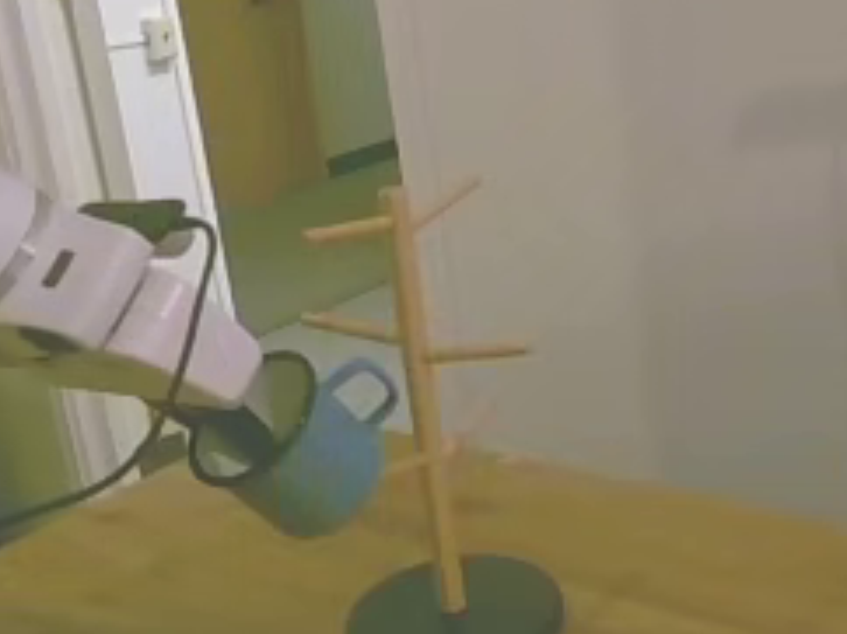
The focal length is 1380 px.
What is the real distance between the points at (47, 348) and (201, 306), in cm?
7.7
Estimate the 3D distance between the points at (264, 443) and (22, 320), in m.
0.194
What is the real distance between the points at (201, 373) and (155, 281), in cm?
5.0
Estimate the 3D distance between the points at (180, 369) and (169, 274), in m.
0.048
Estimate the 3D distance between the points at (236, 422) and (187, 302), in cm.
13.9
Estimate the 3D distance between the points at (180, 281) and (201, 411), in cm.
12.0
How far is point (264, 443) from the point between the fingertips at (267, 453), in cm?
1.5
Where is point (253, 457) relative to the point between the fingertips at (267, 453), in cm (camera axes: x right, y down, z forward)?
-0.5, -0.1, -1.9
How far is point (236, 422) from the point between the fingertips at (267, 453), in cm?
4.3
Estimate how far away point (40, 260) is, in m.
0.679
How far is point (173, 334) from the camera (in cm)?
67.5
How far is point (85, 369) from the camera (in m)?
0.755
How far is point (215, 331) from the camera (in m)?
0.689
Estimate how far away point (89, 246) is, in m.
0.680
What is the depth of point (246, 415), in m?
0.806
